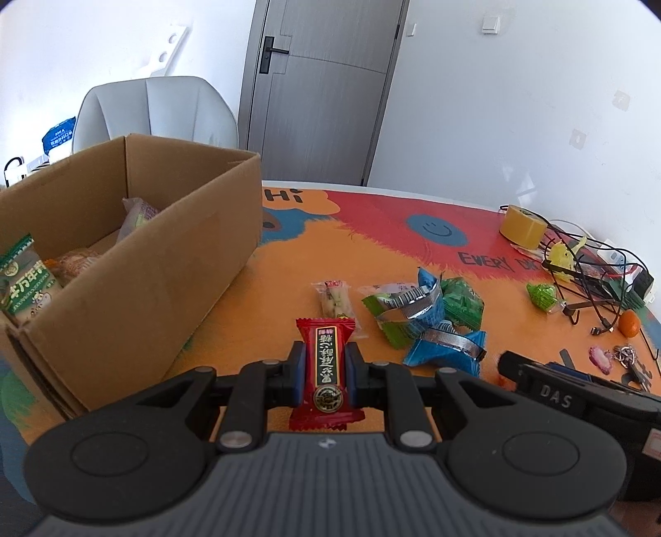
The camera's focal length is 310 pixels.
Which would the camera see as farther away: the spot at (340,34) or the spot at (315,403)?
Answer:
the spot at (340,34)
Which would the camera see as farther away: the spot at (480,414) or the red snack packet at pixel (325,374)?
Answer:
the red snack packet at pixel (325,374)
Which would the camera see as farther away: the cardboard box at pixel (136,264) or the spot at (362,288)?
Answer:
the spot at (362,288)
